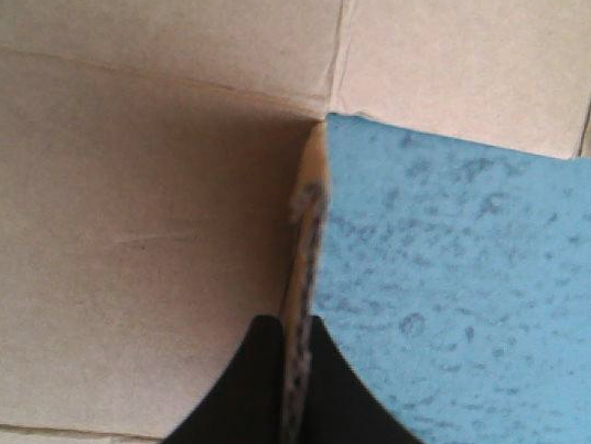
What's the camera-distance offset of point (240, 328) beyond point (365, 431) (mm)?
101
Please estimate how far point (36, 177) lies from point (240, 328). (Unit: mm)
77
Camera-to-point (71, 18) range (mm)?
141
I'm trying to figure out if point (36, 177) or point (233, 443) is closer to the camera. Which?
point (233, 443)
